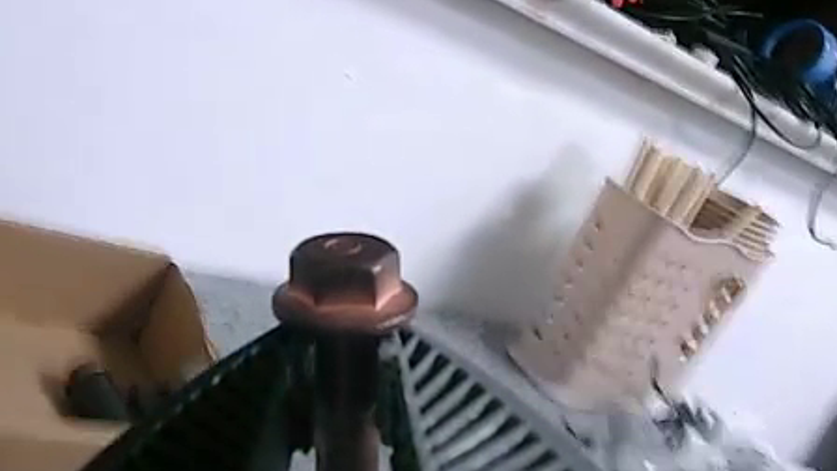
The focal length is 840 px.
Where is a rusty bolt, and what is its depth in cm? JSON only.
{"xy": [346, 288], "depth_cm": 11.6}
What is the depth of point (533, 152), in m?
0.665
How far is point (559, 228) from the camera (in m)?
0.720
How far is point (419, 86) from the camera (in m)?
0.585
